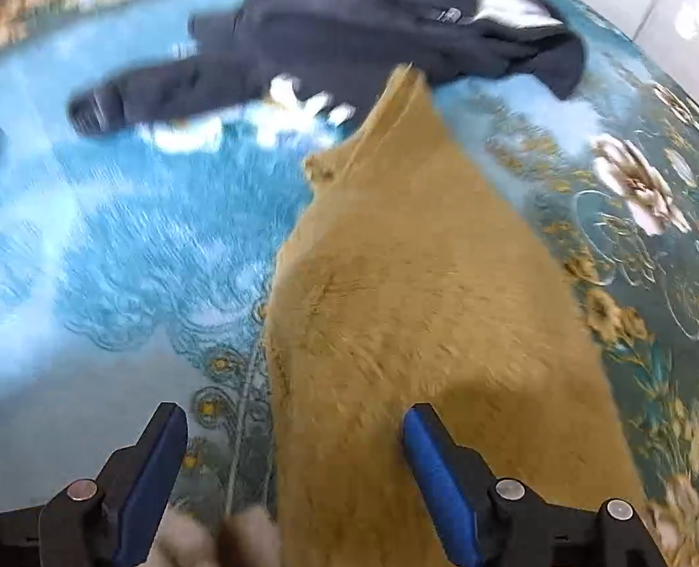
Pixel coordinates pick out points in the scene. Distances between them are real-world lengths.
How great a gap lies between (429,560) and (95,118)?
1.198 ft

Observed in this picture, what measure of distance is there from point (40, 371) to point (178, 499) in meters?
0.108

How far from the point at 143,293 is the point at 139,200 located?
77 millimetres

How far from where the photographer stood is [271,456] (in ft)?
0.599

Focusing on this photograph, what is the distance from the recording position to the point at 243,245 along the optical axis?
24.2 cm

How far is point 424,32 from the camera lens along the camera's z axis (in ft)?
1.164

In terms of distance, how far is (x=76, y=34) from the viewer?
14.35 inches

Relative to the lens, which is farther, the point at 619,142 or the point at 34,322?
the point at 619,142

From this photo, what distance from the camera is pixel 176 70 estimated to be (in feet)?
0.864

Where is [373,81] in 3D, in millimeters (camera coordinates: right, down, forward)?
(26, -177, 325)

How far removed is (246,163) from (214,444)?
195 millimetres

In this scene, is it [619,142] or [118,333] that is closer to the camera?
[118,333]

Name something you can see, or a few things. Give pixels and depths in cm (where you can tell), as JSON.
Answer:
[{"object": "mustard-yellow knitted garment", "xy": [414, 301]}, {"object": "blue floral bedspread", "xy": [96, 262], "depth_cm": 21.7}, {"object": "dark fleece jacket", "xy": [361, 30], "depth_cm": 33.0}]

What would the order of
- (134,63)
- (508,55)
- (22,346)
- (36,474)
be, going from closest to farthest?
(36,474), (22,346), (134,63), (508,55)

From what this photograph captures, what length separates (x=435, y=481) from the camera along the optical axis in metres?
0.088

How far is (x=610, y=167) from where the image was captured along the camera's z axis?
0.381 metres

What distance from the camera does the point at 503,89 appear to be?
413 mm

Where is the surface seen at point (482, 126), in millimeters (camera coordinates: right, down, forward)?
(133, -153, 361)
